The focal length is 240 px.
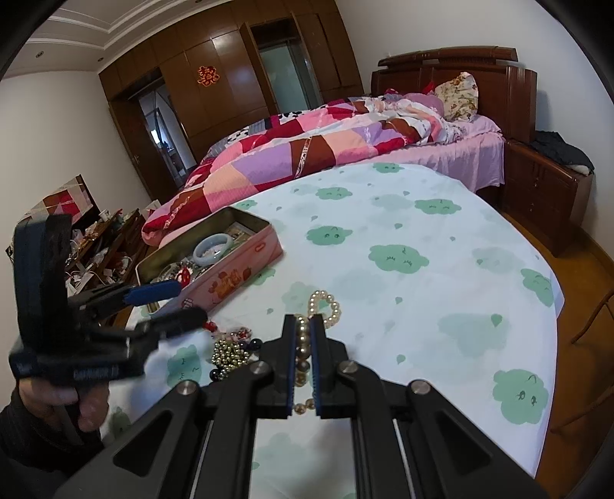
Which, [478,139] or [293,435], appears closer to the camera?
[293,435]

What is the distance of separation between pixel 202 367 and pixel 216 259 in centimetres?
16.9

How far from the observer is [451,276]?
203 mm

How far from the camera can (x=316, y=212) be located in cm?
37.6

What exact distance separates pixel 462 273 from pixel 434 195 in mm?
162

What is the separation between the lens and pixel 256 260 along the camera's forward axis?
30.0cm

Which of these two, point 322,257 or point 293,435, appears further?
point 322,257

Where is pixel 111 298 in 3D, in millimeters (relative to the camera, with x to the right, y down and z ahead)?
(-166, 32, 157)

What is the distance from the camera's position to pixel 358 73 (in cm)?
252.5

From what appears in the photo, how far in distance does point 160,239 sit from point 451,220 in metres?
1.08

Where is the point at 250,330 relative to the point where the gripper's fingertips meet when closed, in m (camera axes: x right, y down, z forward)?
(-0.053, 0.035, 0.106)

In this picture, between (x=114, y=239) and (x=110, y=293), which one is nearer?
(x=110, y=293)

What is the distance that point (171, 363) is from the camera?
219 millimetres

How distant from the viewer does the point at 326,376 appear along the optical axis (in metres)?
0.07

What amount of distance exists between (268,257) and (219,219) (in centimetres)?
15.2

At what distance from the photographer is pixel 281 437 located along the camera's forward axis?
14.1 cm

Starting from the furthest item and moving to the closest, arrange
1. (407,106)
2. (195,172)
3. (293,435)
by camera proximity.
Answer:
(195,172) → (407,106) → (293,435)

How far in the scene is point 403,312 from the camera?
0.646 feet

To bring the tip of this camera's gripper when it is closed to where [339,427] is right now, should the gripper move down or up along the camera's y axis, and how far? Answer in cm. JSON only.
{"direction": "down", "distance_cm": 8.2}

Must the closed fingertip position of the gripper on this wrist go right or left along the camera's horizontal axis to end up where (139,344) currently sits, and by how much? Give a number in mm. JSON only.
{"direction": "left", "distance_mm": 98}

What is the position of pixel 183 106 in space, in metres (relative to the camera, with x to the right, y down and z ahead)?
(-1.583, -2.121, 2.399)

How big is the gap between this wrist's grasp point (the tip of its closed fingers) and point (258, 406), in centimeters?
6.7

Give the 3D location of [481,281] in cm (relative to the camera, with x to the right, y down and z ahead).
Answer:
(18.1, 1.9, 18.2)

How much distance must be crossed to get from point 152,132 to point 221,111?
5.526 ft

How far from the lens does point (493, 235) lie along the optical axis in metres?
0.21

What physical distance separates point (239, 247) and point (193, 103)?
10.860 ft

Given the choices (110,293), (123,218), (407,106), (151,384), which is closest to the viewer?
(110,293)
